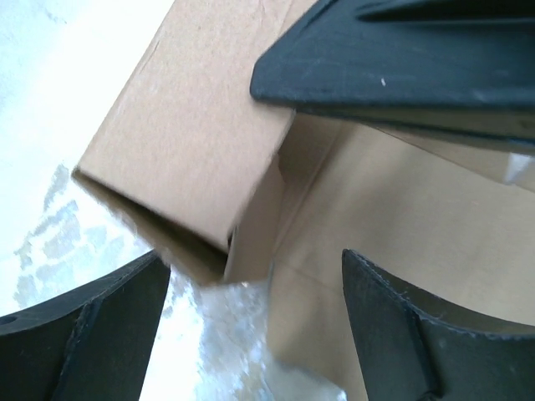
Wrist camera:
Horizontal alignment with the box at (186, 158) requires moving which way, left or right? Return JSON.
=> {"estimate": "left"}
